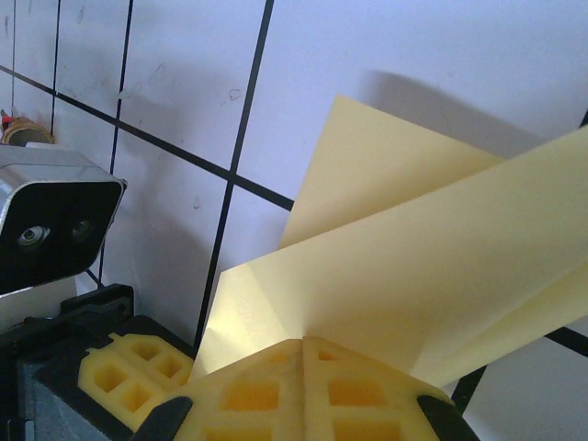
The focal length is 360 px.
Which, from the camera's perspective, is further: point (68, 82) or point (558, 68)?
point (68, 82)

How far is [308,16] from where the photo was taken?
11.3 centimetres

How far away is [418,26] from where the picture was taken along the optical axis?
0.301 feet

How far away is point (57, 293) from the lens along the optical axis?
0.158 m

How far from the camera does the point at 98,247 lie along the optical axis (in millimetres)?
146

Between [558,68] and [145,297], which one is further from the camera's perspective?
[145,297]

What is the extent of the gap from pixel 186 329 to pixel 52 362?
5.7 centimetres

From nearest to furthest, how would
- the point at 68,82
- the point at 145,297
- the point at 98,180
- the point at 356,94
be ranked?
the point at 356,94 < the point at 98,180 < the point at 145,297 < the point at 68,82

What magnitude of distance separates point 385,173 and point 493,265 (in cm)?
3.1

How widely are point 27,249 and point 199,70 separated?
92mm

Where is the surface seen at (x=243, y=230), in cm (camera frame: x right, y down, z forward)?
(-1.9, 0.2, 13.8)

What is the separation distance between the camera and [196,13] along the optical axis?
14.8 cm

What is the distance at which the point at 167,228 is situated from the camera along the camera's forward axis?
0.563ft

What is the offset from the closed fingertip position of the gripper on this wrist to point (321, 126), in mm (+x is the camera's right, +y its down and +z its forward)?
(6, -65, 20)

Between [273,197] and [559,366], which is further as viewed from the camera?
[273,197]

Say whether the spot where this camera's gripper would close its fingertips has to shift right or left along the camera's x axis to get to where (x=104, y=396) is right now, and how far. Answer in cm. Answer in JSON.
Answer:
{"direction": "left", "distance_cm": 6.1}

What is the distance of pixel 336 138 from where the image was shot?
0.290ft

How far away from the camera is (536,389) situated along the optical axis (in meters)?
0.081

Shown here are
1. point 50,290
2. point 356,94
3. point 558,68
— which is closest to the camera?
point 558,68

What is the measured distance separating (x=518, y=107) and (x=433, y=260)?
1.57 inches

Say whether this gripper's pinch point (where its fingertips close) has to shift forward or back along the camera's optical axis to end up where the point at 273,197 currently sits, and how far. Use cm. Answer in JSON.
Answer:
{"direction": "forward", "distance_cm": 3.5}

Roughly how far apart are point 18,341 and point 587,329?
0.163m

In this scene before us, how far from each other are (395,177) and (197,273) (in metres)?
0.104

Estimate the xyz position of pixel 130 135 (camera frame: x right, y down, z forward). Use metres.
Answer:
(-0.086, -0.047, 0.190)

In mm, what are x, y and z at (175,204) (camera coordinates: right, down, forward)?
(-55, -9, 167)

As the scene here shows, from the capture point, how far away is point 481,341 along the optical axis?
0.257 feet

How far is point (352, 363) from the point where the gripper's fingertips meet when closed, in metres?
0.022
